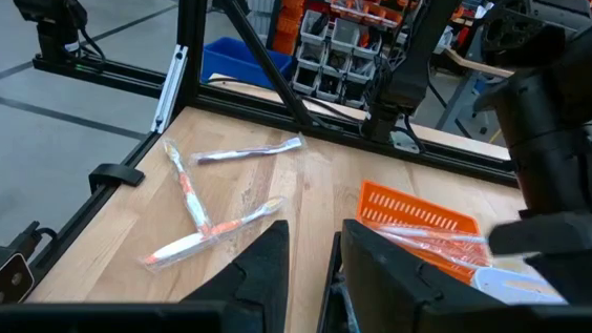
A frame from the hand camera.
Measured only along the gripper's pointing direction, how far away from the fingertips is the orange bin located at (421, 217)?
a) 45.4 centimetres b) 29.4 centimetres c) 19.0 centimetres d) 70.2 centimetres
b)
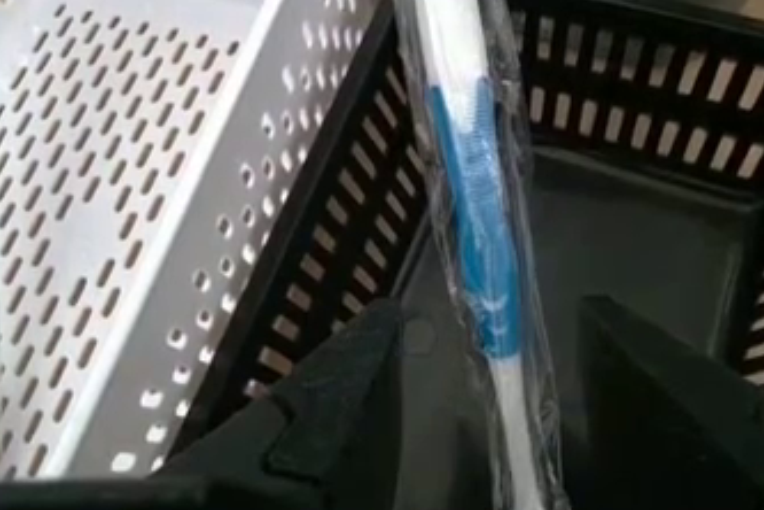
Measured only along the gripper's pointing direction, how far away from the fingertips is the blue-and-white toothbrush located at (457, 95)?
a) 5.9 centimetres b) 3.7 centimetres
a)
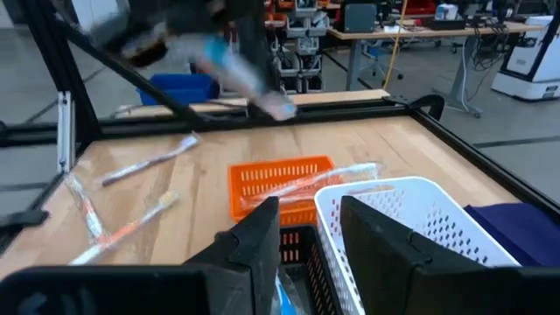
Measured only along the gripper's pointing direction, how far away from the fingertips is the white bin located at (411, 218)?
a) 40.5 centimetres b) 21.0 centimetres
b)
